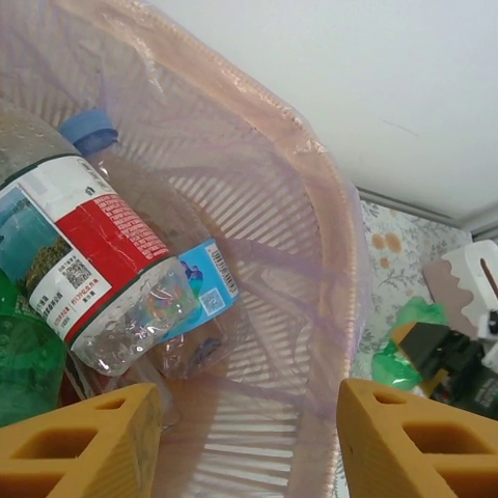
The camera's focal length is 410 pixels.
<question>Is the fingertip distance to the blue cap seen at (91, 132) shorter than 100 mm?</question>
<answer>No.</answer>
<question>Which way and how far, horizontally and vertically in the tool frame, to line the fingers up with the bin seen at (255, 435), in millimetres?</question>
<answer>5 right / 95 down</answer>
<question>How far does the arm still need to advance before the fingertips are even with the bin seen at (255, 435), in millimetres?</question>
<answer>71</answer>
